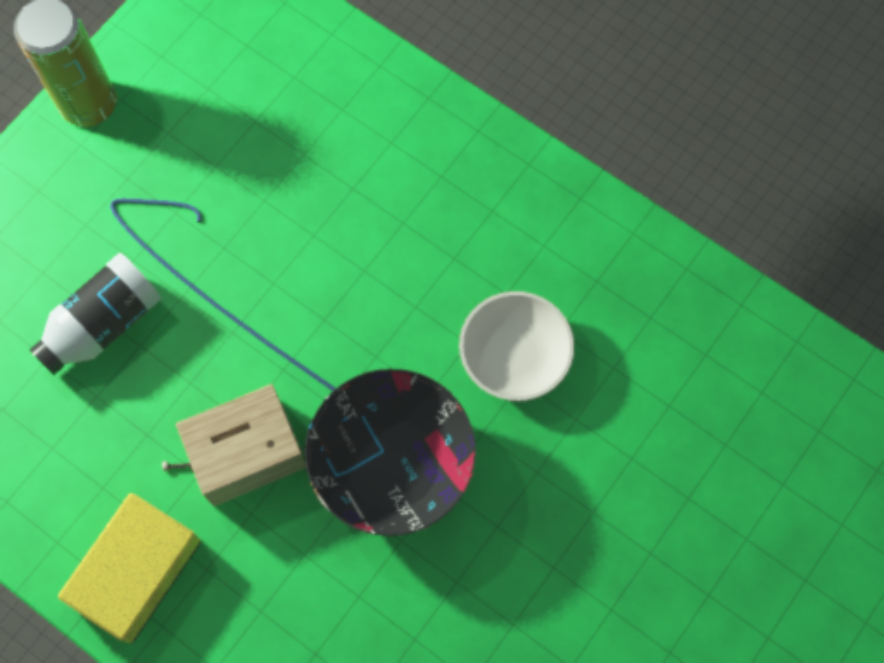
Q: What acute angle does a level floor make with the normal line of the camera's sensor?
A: 71 degrees
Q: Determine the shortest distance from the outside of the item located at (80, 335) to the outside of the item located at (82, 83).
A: 14.0 cm
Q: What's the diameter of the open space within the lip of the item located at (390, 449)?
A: 13.1 cm
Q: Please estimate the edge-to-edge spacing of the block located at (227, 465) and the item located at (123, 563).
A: 2.7 cm
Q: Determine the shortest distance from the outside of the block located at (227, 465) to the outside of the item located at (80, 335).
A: 9.9 cm
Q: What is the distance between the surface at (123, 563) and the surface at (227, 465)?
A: 10.9 cm
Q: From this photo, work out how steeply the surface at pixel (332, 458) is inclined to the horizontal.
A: 46 degrees
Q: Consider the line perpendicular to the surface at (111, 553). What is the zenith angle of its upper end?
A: 0 degrees
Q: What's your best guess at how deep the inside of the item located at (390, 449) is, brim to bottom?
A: 4.9 cm
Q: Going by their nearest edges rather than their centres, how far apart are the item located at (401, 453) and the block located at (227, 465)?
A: 0.5 cm
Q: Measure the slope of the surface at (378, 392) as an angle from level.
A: 56 degrees
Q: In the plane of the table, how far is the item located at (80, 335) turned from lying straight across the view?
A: 45 degrees
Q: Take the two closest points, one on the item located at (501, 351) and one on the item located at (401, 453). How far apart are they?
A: 3.1 cm
